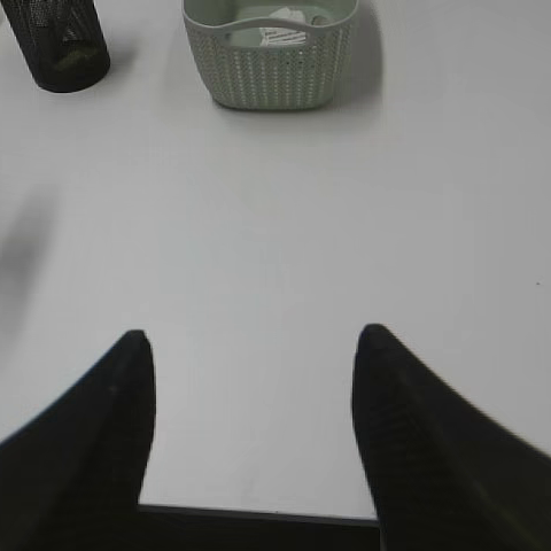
1. So if I just push forward from here, do I pass within 3 cm of the basket at (245, 74)?
Yes.
